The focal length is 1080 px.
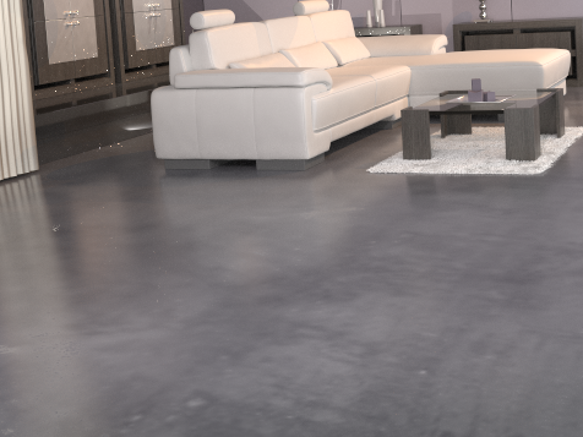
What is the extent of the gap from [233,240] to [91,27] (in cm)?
417

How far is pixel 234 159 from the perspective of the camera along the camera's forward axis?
20.5ft

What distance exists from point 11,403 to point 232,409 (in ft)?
1.85

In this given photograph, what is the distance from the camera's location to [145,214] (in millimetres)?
4874

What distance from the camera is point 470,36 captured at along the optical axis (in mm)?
9013

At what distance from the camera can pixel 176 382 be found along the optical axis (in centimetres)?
281

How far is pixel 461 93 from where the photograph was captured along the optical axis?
640 centimetres

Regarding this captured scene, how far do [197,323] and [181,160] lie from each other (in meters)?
2.84

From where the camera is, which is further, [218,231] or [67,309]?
[218,231]

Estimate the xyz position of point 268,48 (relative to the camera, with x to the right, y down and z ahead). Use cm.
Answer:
(-14, -106, 672)

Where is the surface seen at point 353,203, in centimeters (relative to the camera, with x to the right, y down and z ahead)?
(27, -7, 482)

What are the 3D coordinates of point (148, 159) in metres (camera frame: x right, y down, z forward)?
(-0.85, -0.35, 6.44)

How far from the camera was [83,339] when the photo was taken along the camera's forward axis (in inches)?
126

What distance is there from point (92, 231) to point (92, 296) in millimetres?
1006

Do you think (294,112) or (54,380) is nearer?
(54,380)

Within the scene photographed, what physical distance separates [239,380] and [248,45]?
3.94 metres

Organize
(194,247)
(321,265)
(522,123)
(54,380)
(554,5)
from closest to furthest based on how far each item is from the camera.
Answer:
(54,380) < (321,265) < (194,247) < (522,123) < (554,5)

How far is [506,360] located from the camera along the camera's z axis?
9.21ft

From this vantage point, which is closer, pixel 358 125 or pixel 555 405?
pixel 555 405

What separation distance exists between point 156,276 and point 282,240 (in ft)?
1.97

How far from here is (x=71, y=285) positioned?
12.4 feet

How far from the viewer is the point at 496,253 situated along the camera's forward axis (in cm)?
383

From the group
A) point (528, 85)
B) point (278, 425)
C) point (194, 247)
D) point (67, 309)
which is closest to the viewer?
point (278, 425)
